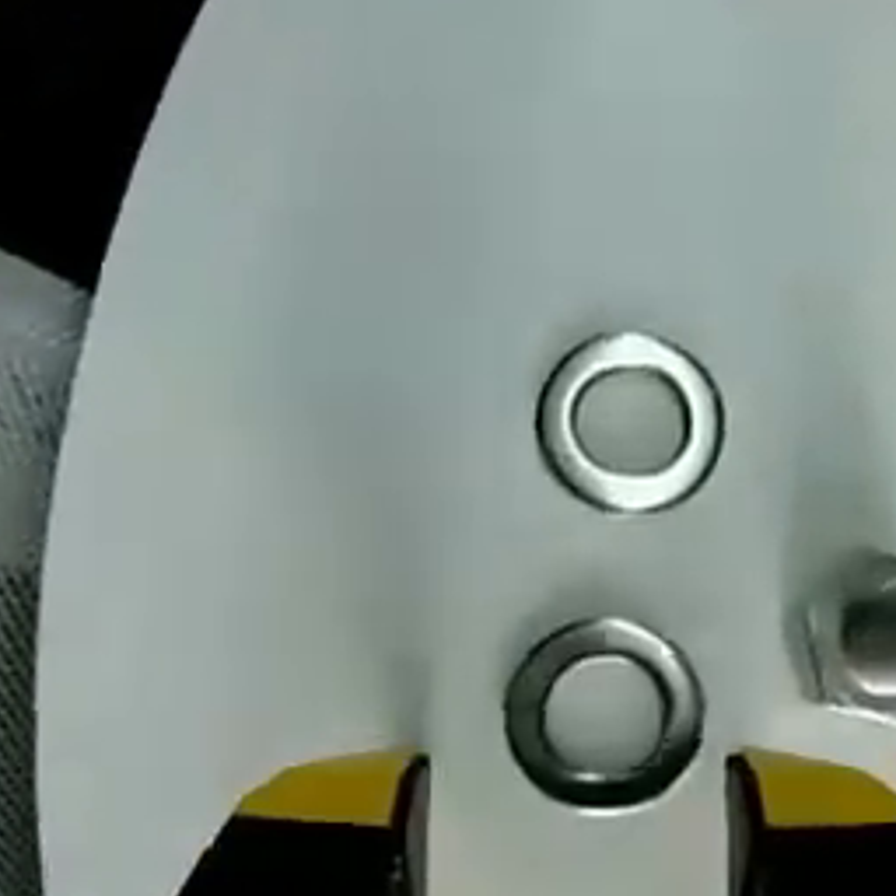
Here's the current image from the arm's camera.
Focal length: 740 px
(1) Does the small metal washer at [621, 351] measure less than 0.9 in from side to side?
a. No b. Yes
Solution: a.
